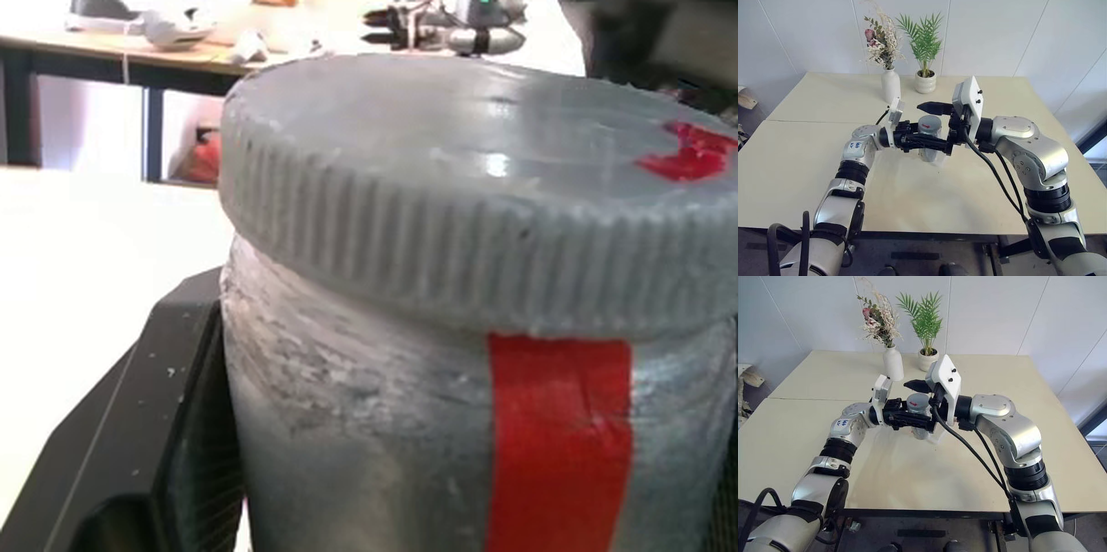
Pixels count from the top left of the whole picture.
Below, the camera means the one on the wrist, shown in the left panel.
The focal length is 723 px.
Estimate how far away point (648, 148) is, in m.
0.07
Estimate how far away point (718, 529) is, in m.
0.07
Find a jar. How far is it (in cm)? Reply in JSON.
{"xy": [348, 529], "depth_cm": 6.1}
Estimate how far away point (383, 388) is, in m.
0.06
